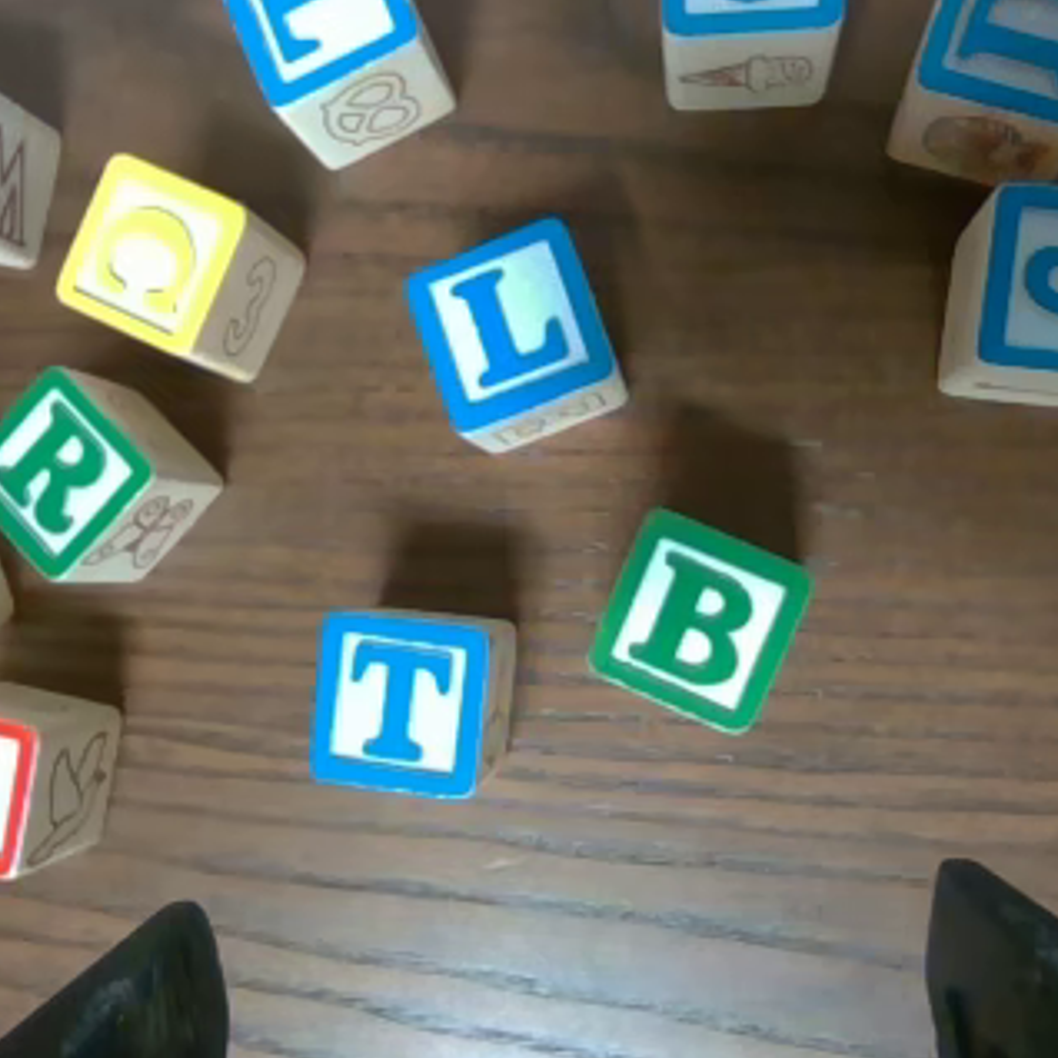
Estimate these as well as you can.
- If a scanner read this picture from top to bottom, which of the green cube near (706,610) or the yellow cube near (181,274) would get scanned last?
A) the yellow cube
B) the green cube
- B)
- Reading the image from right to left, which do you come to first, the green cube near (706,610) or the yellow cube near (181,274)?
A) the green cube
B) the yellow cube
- A)
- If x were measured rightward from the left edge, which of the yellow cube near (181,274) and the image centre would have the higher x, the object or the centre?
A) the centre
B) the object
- A)
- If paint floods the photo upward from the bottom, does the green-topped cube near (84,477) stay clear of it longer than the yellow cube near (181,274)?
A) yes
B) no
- B)
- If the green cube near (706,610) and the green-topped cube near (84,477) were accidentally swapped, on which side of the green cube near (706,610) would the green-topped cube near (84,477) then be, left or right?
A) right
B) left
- A)
